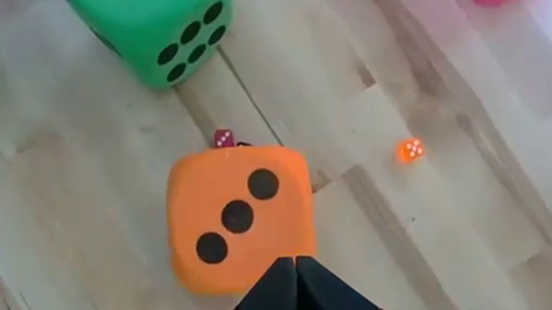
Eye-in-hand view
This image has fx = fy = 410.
Treating the image as a 2D array with row 0 at the bottom, is the orange die at x=239, y=200 in a higher-numbered row than the bright green die at x=161, y=25?
no

Measuring in pixels up from the bottom edge of the photo, is the bright green die at x=161, y=25 at a lesser height than the orange die at x=239, y=200?
no

A person stands in front of the camera, facing it. Which of their hands, right or left, is farther from the bright green die at x=161, y=25?
left

